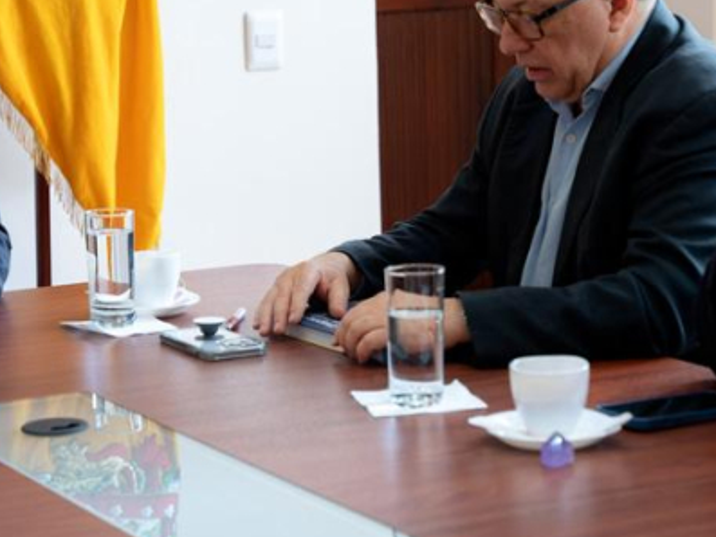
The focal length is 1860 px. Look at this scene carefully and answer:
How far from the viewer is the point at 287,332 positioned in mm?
2338

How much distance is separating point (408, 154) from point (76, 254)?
133cm

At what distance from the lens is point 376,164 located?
14.5 feet

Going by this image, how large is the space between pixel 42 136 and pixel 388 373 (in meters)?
1.87

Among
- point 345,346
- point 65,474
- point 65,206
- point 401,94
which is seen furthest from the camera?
point 401,94

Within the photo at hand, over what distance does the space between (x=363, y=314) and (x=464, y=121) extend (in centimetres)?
308

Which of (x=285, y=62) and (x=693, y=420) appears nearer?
(x=693, y=420)

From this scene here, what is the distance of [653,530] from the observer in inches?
58.9

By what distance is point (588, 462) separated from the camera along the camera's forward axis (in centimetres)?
170

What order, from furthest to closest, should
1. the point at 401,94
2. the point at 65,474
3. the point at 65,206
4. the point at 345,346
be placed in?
the point at 401,94 → the point at 65,206 → the point at 345,346 → the point at 65,474

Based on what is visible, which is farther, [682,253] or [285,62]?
[285,62]

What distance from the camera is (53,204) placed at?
400 cm

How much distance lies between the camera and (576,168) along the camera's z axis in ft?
8.03

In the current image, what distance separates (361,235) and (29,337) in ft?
6.96

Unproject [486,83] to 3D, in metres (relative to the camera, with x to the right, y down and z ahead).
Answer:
(0.36, -0.52, 5.19)

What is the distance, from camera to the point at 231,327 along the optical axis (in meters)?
2.40

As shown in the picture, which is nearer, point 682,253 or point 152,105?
point 682,253

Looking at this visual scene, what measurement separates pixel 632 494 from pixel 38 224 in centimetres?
247

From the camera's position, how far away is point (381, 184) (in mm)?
5056

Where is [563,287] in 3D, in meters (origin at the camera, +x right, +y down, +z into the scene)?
(0.24, 0.02, 2.20)

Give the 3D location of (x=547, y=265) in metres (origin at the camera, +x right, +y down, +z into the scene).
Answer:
(0.25, 0.00, 2.50)

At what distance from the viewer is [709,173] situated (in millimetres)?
2241

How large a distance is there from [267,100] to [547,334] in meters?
2.23
